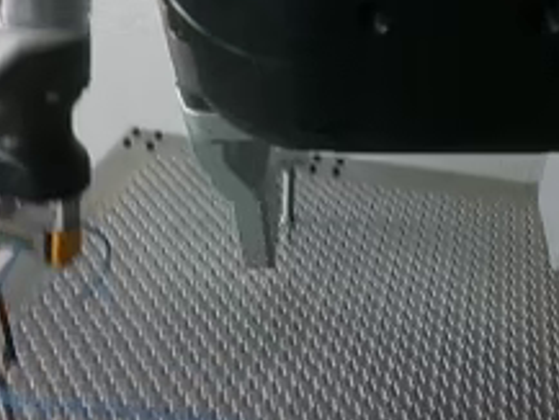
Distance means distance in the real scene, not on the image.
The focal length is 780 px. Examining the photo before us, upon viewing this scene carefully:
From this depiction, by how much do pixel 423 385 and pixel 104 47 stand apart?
1098 mm

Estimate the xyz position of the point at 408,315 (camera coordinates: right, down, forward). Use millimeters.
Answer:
(125, 102, 751)

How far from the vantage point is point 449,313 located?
0.756m

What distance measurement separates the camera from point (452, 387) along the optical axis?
2.216ft

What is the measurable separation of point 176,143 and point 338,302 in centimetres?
36.3

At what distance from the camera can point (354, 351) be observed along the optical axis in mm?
712

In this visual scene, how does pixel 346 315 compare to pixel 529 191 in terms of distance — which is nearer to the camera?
pixel 346 315

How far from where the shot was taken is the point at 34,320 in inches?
29.34

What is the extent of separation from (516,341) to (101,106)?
1.136 m

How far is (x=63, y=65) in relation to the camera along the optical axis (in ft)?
1.637

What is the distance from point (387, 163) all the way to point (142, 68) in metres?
0.733

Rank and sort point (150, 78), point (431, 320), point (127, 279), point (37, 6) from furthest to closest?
1. point (150, 78)
2. point (127, 279)
3. point (431, 320)
4. point (37, 6)

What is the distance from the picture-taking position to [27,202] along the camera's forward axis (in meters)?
0.539

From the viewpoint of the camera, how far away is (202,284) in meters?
0.788

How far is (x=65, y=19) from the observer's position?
1.604ft

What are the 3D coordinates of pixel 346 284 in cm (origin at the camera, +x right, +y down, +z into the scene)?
(6.8, 7.6, 79.0)

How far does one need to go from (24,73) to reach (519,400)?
46.9cm

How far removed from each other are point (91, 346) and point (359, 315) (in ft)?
0.806

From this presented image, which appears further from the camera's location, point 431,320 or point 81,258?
point 81,258

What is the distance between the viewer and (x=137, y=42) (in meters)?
1.532

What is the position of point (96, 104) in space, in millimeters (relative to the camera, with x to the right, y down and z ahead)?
(-371, -216, 1639)

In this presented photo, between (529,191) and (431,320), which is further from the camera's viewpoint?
(529,191)

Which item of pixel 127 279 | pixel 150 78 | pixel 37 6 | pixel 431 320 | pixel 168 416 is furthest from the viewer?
pixel 150 78
